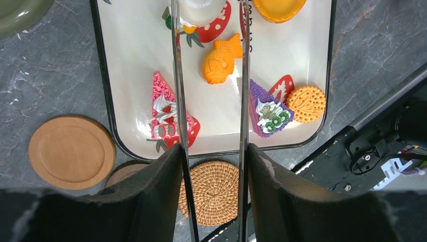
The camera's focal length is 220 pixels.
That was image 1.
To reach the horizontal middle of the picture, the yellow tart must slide left.
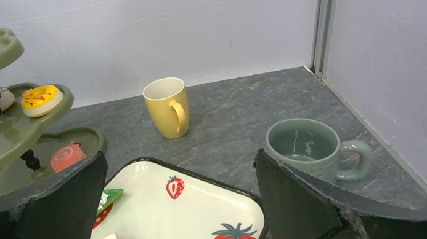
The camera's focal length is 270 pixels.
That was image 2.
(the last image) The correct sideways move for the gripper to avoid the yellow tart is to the right.
